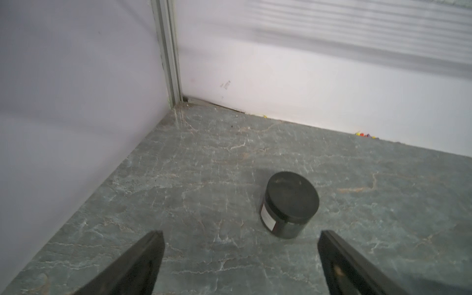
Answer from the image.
Prompt: would 60 millimetres of forward travel leave the gripper short of the black jar
Format: JSON
Response: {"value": true}

Prompt: If I wanted my jaws lined up with the black jar, how far would I slide sideways in mm? A rough figure will do. Format: JSON Positive means right.
Response: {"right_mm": 67}

